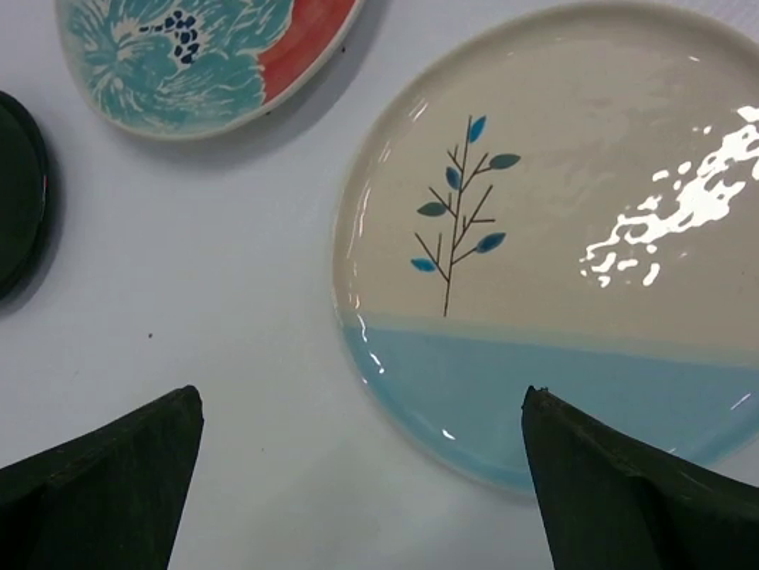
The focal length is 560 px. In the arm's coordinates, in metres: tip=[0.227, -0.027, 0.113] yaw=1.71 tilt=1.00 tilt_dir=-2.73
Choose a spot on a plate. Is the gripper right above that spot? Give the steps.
Plate: pixel (170, 65)
Where the gripper would land: (466, 392)
Gap right in the picture ≈ -0.164 m
Gap up in the picture ≈ 0.186 m
Picture right, in the arm's axes = (cos(yaw), sin(yaw)) = (cos(1.71), sin(1.71)) = (-0.139, 0.990)
Picture up, in the arm's axes = (-sin(yaw), cos(yaw)) = (-0.990, -0.139)
Move = gap right · picture right + gap up · picture up = -0.164 · (-0.139, 0.990) + 0.186 · (-0.990, -0.139) = (-0.161, -0.188) m
Goal = tip + move = (0.227, -0.027) + (-0.161, -0.188) = (0.066, -0.215) m
Distance to move = √((-0.161)² + (-0.188)²) = 0.248 m
Lined up (within 0.02 m)? 0.248 ≥ 0.02, so no
